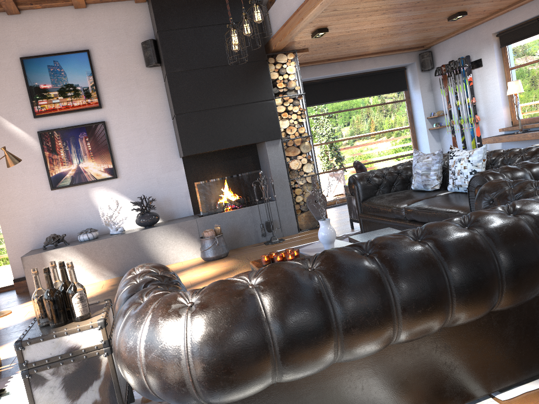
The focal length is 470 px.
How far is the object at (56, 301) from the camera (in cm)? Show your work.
Endpoints: (45, 267), (59, 326)
Actual size ≈ 29.1 cm
Size in the image = √((59 - 45)² + (326 - 267)²) = 61 px
Distance = focal length × actual size / size in the image = 470 × 29.1 / 61 = 224.2 cm
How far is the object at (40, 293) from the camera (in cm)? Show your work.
Endpoints: (36, 268), (41, 327)
Actual size ≈ 29.0 cm
Size in the image = √((41 - 36)² + (327 - 268)²) = 59 px
Distance = focal length × actual size / size in the image = 470 × 29.0 / 59 = 231.0 cm
